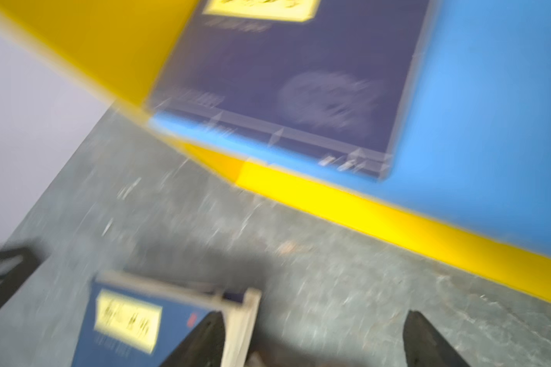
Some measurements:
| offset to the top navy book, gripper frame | 1.0 cm to the left, 7.5 cm up, 12.9 cm forward. |
